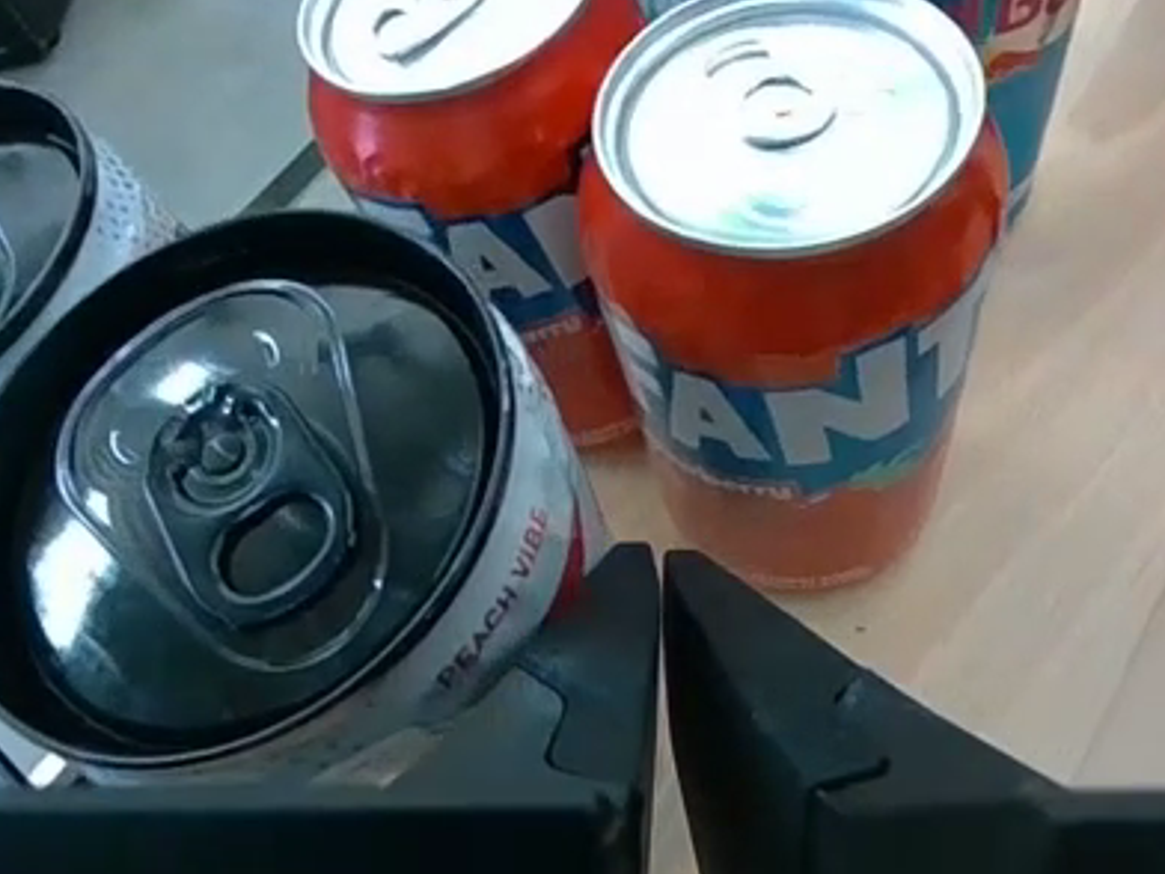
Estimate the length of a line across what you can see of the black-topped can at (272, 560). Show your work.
Real size ≈ 5.6 cm
Opposite edges: (128, 271), (366, 747)
Size in the image = √((366 − 128)² + (747 − 271)²) = 532 px
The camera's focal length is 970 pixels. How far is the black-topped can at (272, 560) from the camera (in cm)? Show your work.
Distance = focal length × real size ÷ size in the image = 970 × 5.6 ÷ 532 = 10.2 cm
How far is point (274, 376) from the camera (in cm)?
10.1
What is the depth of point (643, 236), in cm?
13.2
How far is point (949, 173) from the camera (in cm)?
12.2
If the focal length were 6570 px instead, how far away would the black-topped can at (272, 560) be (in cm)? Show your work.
Distance = focal length × real size ÷ size in the image = 6570 × 5.6 ÷ 532 = 69.2 cm
